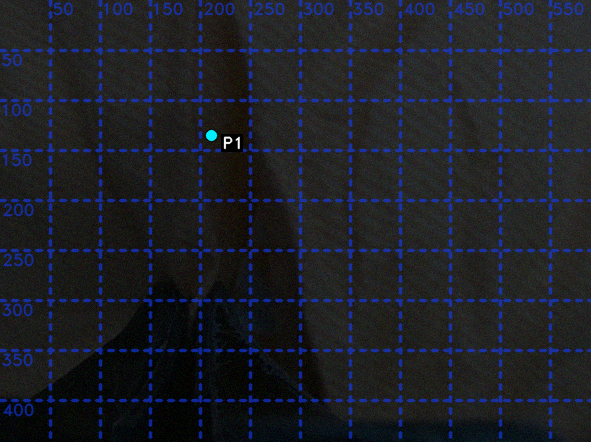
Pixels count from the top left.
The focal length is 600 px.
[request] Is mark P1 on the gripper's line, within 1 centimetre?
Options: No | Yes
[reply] No
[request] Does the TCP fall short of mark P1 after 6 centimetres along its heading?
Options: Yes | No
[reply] No
